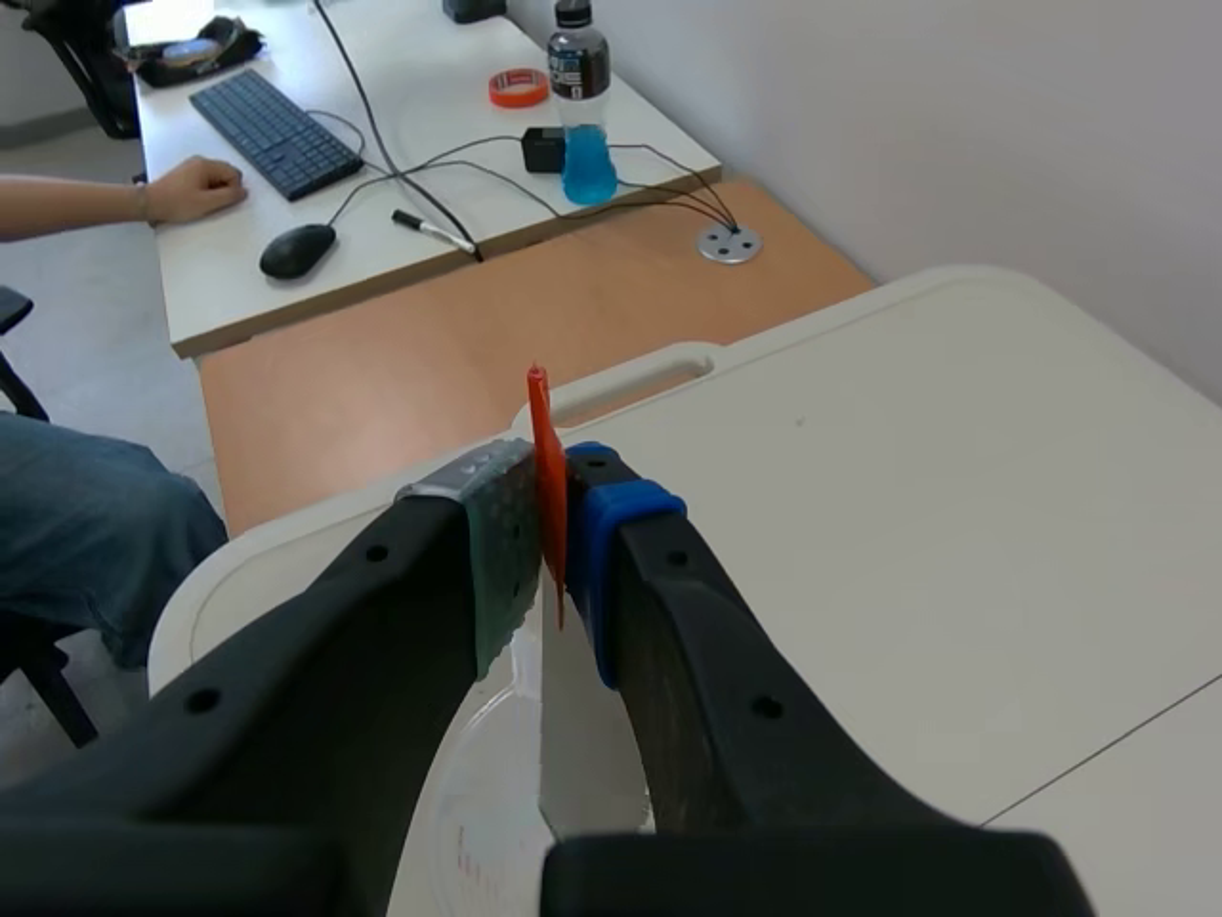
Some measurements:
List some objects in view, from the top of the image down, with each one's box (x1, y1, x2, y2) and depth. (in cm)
1. plastic bottle: [548, 0, 619, 206], 78.8 cm
2. red tape roll: [489, 69, 550, 109], 111.4 cm
3. black keyboard: [191, 71, 363, 201], 104.0 cm
4. black power adapter: [521, 126, 565, 174], 95.1 cm
5. black computer mouse: [260, 224, 336, 281], 86.0 cm
6. black chair: [0, 287, 97, 747], 105.3 cm

